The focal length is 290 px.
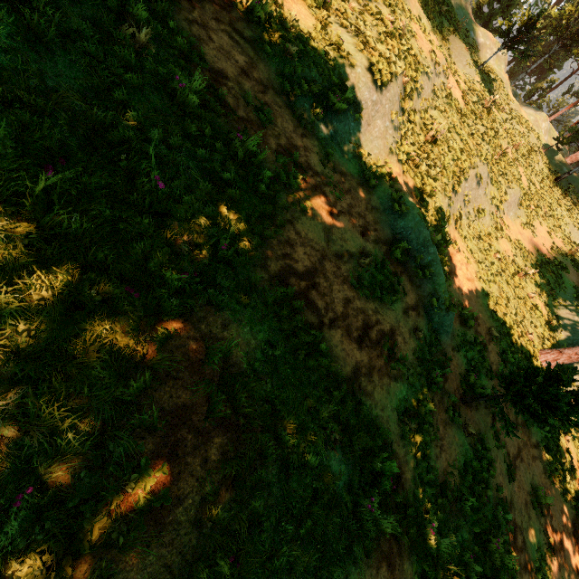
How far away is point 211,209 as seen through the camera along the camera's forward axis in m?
4.19

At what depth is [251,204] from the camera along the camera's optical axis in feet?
16.5

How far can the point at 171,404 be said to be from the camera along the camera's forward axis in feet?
8.91

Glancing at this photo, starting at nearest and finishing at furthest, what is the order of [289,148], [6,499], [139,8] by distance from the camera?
[6,499], [139,8], [289,148]

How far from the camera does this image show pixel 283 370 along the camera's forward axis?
390 centimetres

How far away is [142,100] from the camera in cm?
388

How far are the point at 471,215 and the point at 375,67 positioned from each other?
959 centimetres

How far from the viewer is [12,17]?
2.64m

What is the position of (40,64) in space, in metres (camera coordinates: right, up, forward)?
(-2.46, 2.22, 2.86)

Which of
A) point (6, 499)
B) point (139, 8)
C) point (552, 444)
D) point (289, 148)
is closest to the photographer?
point (6, 499)

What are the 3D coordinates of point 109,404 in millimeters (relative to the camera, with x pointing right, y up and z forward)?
(-1466, -942, 2363)

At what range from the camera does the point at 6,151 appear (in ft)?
7.61

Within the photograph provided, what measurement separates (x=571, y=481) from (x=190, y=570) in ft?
51.8

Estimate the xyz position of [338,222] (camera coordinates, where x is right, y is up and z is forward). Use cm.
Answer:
(119, 163, 700)

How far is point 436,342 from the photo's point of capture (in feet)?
29.4

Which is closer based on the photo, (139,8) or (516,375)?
(139,8)

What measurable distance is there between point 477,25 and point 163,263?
4074 cm

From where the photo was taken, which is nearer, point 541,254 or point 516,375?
point 516,375

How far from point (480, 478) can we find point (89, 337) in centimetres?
991

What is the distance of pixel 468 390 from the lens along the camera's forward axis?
9.22 metres

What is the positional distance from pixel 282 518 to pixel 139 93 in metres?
5.56

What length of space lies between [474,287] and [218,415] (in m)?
13.3

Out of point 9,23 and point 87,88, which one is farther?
point 87,88
